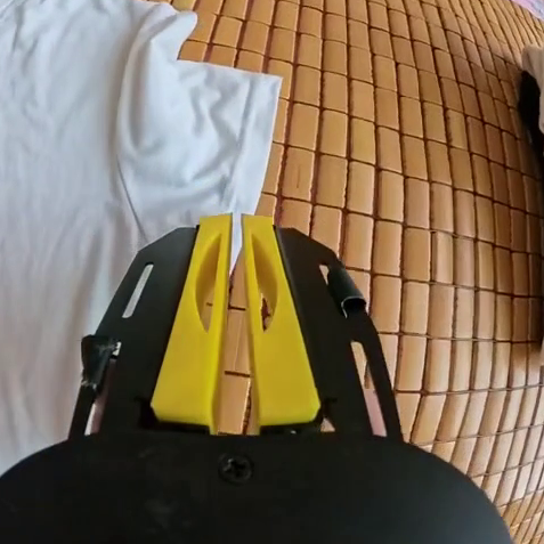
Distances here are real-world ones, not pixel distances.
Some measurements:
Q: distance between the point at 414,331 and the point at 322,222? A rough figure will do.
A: ~4 inches
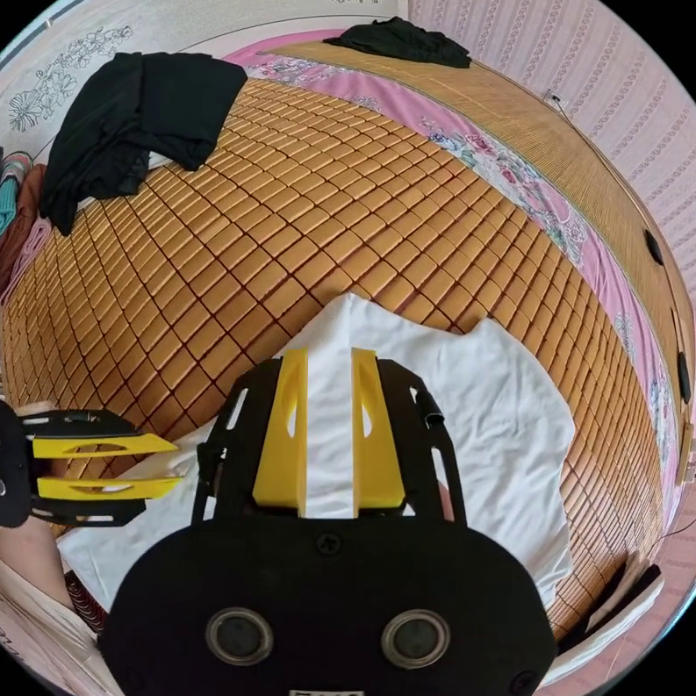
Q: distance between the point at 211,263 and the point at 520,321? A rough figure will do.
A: ~13 inches
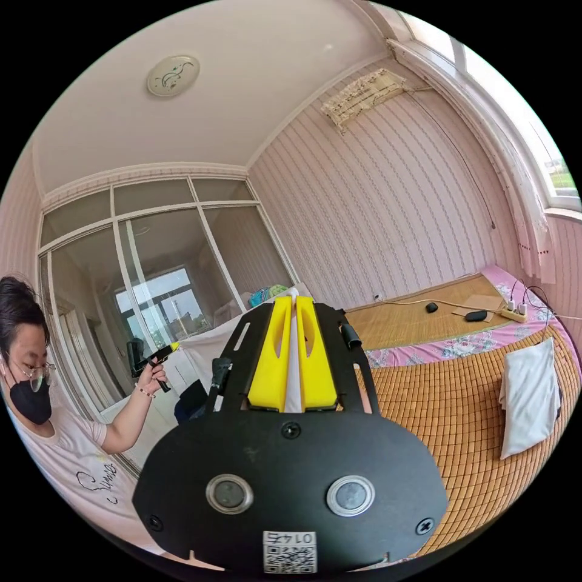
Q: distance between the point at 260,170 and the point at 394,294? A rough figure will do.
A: ~99 inches
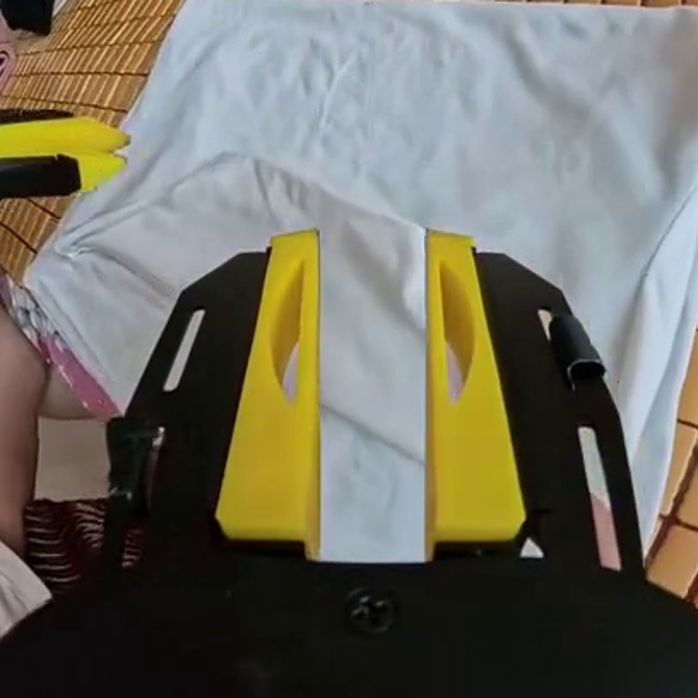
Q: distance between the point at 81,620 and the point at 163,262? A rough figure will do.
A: ~12 inches
